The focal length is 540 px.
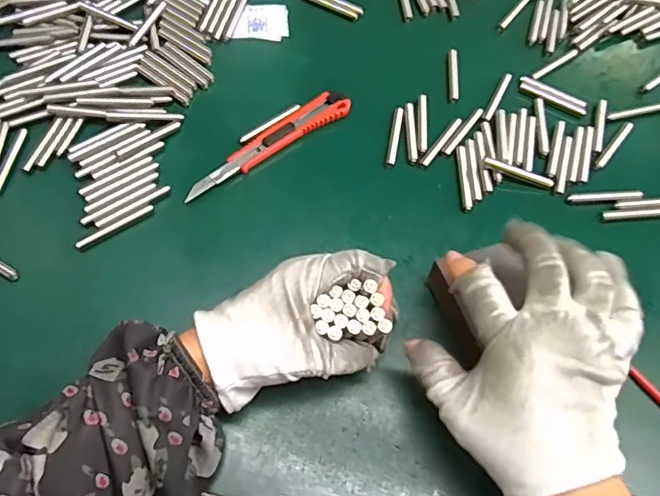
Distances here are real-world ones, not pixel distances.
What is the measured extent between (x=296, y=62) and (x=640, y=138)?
301mm

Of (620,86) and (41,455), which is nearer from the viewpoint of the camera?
(41,455)

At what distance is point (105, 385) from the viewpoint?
0.284 metres

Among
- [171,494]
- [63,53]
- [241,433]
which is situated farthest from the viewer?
[63,53]

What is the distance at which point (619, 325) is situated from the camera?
0.947 ft

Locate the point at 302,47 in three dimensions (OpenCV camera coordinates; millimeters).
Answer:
(-25, -182, 487)

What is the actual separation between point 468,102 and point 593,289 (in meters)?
0.232

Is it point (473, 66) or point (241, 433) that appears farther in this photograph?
point (473, 66)

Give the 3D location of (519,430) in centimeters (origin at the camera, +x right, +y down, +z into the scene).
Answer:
(9.2, 8.9, 26.2)

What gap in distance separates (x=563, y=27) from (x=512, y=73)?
0.085 m

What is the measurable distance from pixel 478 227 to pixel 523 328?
5.60 inches

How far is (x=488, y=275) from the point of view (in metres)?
0.297

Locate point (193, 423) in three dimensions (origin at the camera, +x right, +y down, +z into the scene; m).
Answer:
(-0.074, 0.096, 0.293)

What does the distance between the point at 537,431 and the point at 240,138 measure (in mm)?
297

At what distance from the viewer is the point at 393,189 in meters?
0.421

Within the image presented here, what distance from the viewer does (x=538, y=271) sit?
0.929 ft

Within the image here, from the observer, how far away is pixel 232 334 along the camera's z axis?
0.301 meters

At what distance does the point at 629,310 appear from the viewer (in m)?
0.289

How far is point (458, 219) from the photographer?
0.406 metres

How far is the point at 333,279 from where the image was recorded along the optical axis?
307mm

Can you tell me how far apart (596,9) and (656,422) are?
1.255 feet

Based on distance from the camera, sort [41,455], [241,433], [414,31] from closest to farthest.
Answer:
[41,455] < [241,433] < [414,31]

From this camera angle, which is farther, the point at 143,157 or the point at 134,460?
the point at 143,157
